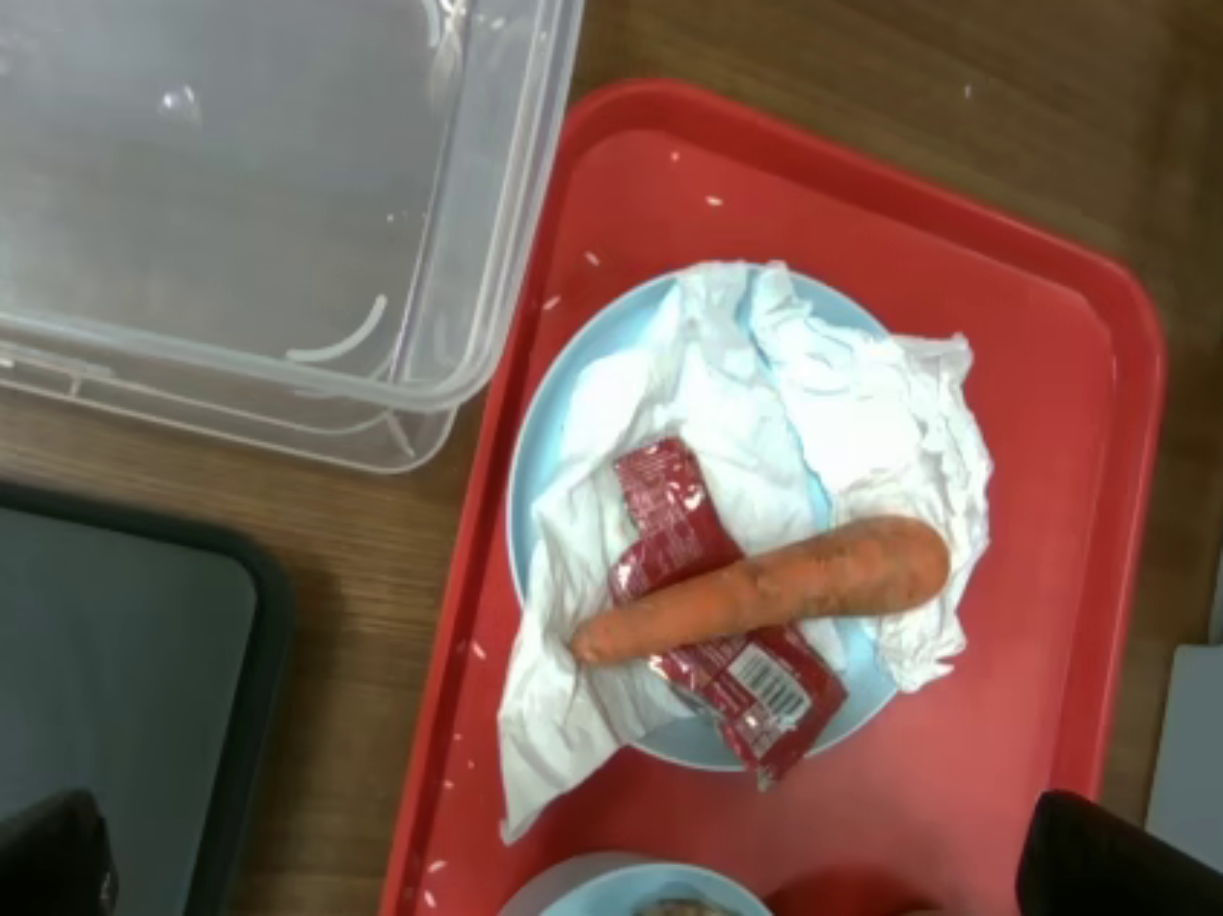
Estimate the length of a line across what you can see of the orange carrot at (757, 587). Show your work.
Actual span ≈ 13.2 cm
Edges: (597, 617), (947, 553)
Span in pixels = √((947 − 597)² + (617 − 553)²) = 356 px
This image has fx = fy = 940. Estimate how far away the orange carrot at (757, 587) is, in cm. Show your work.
Distance = focal length × actual span / span in pixels = 940 × 13.2 / 356 = 34.9 cm
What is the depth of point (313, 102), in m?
0.310
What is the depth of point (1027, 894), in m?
0.095
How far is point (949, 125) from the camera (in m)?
0.400
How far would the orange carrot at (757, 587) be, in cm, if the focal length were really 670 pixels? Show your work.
Distance = focal length × actual span / span in pixels = 670 × 13.2 / 356 = 24.8 cm
